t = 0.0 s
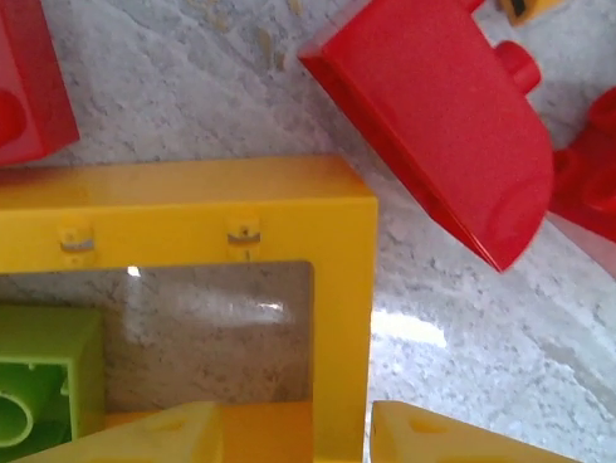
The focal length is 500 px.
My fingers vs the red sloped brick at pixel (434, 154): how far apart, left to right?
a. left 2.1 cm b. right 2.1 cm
b
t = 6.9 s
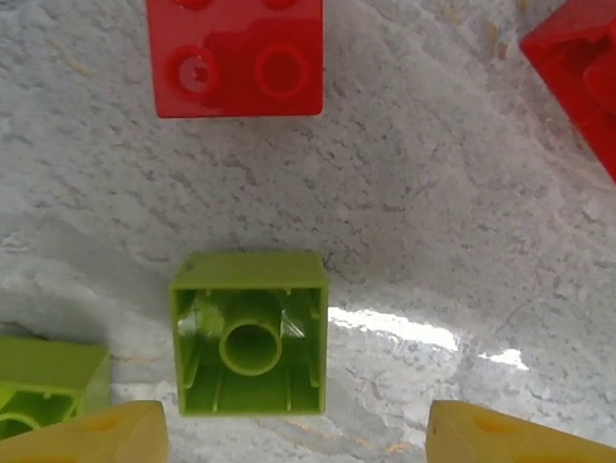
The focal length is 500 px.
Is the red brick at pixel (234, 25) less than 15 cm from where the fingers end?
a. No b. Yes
b
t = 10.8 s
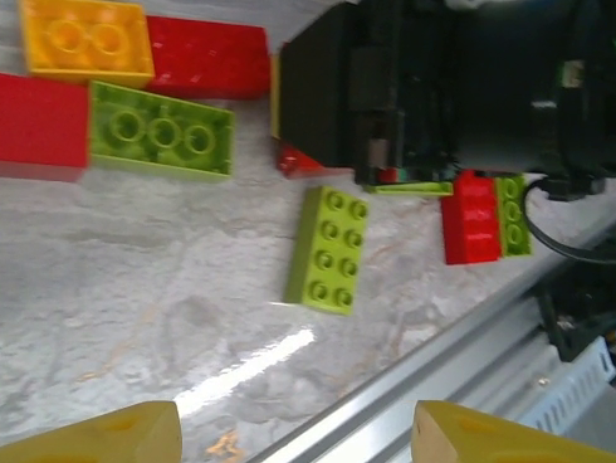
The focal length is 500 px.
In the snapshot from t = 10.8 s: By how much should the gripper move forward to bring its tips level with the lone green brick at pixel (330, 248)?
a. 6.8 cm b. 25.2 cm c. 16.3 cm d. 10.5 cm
c
